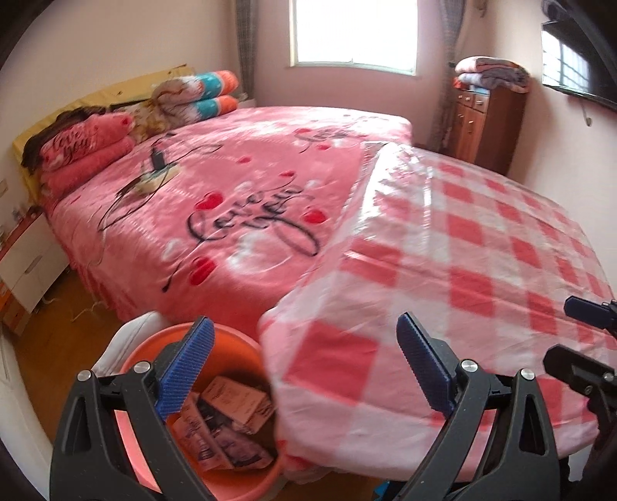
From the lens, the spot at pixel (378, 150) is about forty-nine centimetres away.
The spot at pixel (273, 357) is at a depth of seventeen centimetres.
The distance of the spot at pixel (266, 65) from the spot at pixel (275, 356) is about three hundred thirteen centimetres.
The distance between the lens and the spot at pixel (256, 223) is forty-four centimetres.
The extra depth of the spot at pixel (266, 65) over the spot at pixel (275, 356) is two hundred two centimetres.
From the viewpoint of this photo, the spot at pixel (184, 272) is thirty-five centimetres away.
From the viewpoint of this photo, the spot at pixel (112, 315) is seventy-three centimetres away.
